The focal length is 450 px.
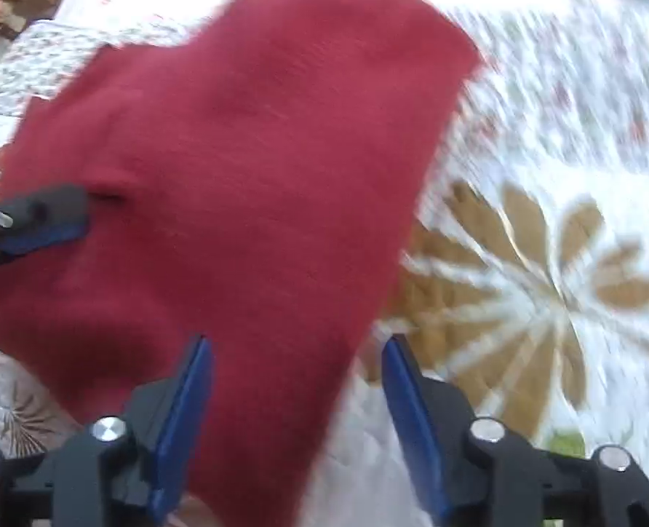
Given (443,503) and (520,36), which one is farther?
(520,36)

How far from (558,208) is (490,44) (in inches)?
7.03

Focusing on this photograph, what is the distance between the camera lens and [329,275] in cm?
16.8

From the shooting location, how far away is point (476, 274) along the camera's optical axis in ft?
0.600

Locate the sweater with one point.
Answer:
(236,226)

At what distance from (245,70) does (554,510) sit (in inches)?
8.21

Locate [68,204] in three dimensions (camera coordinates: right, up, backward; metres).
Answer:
(-0.107, 0.023, -0.163)

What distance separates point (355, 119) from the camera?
0.611 feet

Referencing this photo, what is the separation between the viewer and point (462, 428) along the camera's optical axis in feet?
0.277

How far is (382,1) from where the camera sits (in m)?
0.209

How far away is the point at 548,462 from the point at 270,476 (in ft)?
0.376

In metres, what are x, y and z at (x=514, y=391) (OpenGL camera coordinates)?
(0.071, -0.048, -0.152)

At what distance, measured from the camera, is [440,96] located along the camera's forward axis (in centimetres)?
20.0

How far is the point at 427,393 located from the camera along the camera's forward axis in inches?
3.75

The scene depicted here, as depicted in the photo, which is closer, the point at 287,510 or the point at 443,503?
the point at 443,503

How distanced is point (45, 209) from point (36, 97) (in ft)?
0.860

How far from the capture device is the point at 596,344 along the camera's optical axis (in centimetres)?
14.8

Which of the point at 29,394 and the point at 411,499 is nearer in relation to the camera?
the point at 411,499
